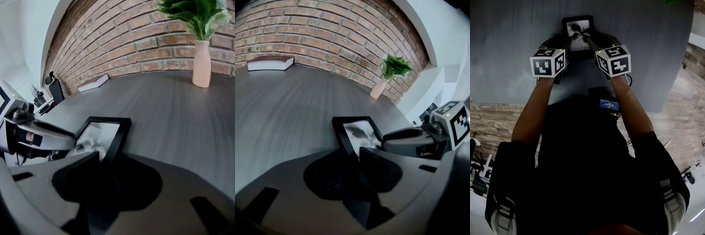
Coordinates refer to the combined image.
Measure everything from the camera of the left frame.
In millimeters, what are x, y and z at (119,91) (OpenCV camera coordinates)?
(7, -108, 310)

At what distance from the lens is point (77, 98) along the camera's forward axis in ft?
1.526

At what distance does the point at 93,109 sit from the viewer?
0.263 meters

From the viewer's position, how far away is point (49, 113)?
19.73 inches

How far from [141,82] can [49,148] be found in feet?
1.195

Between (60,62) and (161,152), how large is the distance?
1332 millimetres

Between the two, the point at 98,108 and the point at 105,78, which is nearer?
the point at 98,108

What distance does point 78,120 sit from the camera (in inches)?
9.45

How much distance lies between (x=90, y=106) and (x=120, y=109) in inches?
5.58

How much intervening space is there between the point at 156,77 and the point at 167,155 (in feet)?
1.075

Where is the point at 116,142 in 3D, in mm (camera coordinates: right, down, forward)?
(-1, 42, 125)

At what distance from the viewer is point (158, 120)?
0.482 ft

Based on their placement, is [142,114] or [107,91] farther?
[107,91]

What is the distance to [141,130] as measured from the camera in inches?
5.67

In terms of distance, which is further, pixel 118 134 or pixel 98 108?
pixel 98 108

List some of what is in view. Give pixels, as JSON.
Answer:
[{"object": "pale vase", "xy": [201, 61]}]

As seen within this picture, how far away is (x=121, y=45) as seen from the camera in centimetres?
35.2

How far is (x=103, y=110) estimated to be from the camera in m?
0.238
